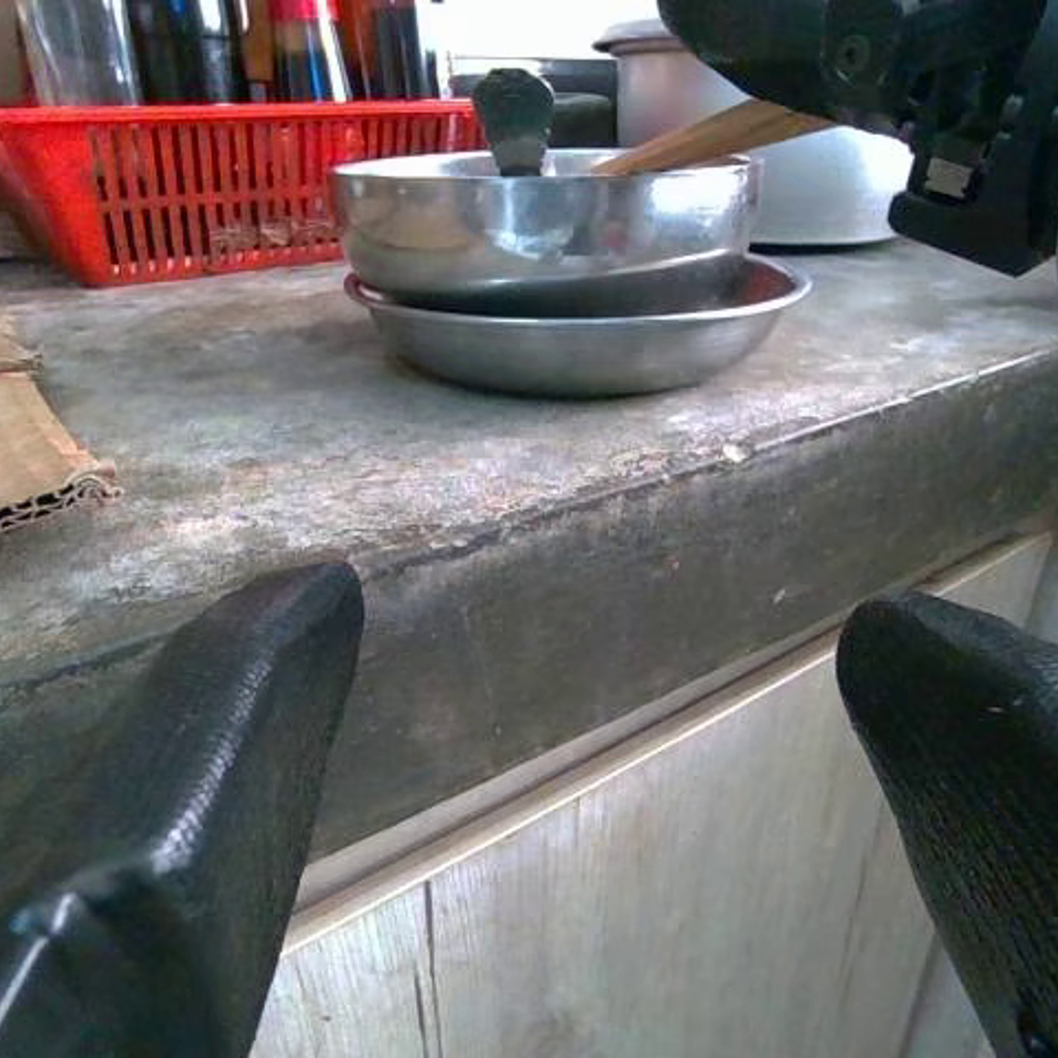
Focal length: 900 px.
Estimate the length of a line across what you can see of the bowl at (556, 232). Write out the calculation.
Physical size ≈ 13.3 cm
Endpoints: (340, 232), (750, 232)
Apparent size = 750 - 340 = 410 px
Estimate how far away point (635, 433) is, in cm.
25.4
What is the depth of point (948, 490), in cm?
32.3
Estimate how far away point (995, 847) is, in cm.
7.2
